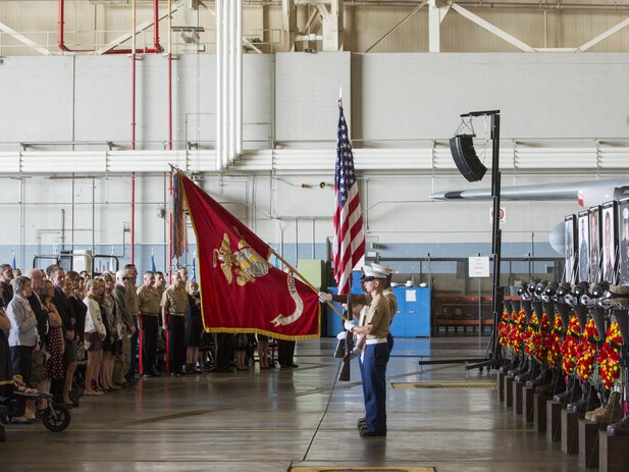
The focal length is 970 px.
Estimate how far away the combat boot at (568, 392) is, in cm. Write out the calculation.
Opposite edges: (578, 379), (558, 403)
Actual size ≈ 29.0 cm
Size in the image = √((578 − 558)² + (403 − 379)²) = 31 px
Depth = focal length × actual size / size in the image = 970 × 29.0 / 31 = 907.4 cm
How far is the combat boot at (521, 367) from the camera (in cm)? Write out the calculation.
Opposite edges: (507, 367), (532, 367)
Actual size ≈ 29.9 cm
Size in the image = 532 − 507 = 25 px
Depth = focal length × actual size / size in the image = 970 × 29.9 / 25 = 1160.1 cm
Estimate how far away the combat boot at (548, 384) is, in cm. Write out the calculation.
Opposite edges: (535, 384), (565, 384)
Actual size ≈ 31.2 cm
Size in the image = 565 − 535 = 30 px
Depth = focal length × actual size / size in the image = 970 × 31.2 / 30 = 1008.8 cm
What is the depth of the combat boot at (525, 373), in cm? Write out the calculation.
Opposite edges: (533, 360), (522, 382)
Actual size ≈ 28.5 cm
Size in the image = √((533 − 522)² + (382 − 360)²) = 25 px
Depth = focal length × actual size / size in the image = 970 × 28.5 / 25 = 1105.8 cm
